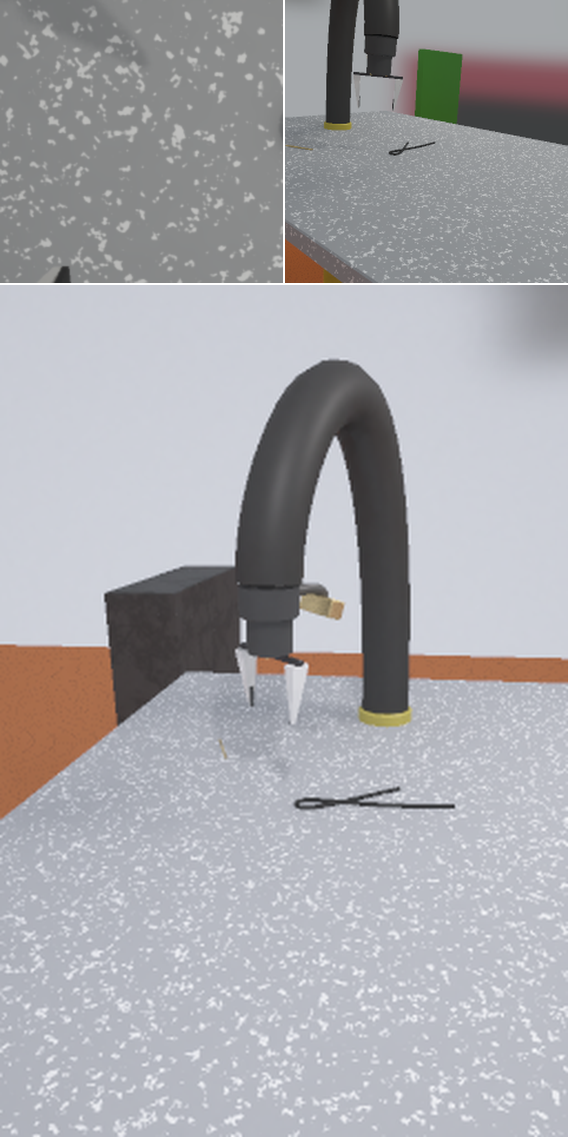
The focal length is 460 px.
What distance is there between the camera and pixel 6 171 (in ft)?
0.839

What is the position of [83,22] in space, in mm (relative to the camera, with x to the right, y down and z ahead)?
(-28, -57, 225)

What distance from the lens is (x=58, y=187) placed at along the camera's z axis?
25.4 centimetres

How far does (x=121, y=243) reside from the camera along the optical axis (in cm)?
25.8

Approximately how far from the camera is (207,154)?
9.22 inches

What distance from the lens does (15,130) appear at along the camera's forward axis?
0.812 feet

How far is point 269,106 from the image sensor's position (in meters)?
0.221

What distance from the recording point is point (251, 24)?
0.693 feet

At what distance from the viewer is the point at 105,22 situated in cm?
22.3

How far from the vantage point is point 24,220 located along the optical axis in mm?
263
